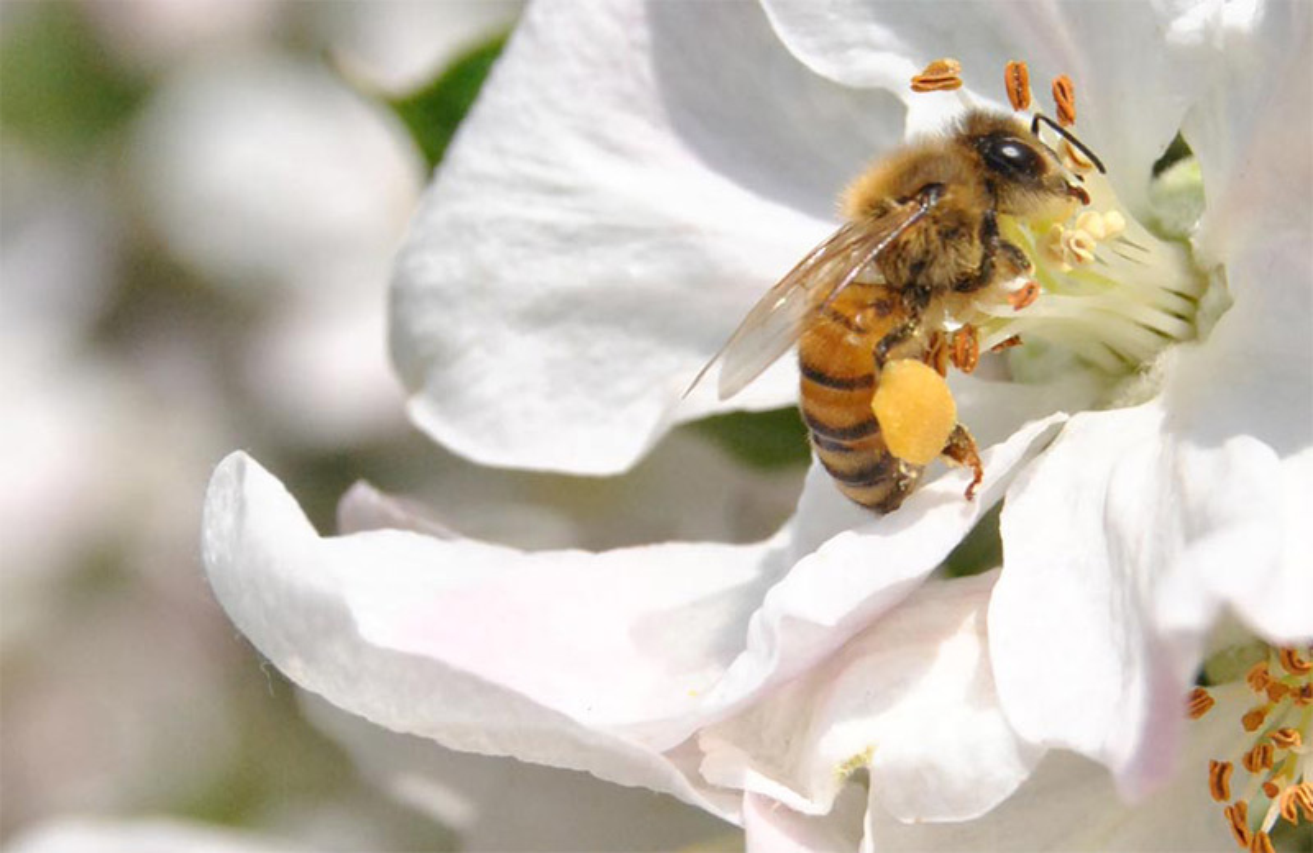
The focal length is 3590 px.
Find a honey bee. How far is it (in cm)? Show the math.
Location: (903, 291)
Edges: (808, 428), (1034, 117)
Size in the image = sqrt((1034 - 808)^2 + (428 - 117)^2) = 384 px
Physical size ≈ 1.2 cm
Depth = focal length * physical size / size in the image = 3590 * 1.2 / 384 = 11.2 cm
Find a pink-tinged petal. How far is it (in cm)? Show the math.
Location: (593, 622)
Edges: (245, 629), (960, 537)
Size in the image = sqrt((960 - 245)^2 + (629 - 537)^2) = 721 px
Physical size ≈ 2.2 cm
Depth = focal length * physical size / size in the image = 3590 * 2.2 / 721 = 11.0 cm
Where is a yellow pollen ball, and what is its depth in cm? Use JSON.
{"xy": [914, 410], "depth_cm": 10.9}
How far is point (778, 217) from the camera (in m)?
0.124
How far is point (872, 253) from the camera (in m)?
0.109
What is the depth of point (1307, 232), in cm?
10.6
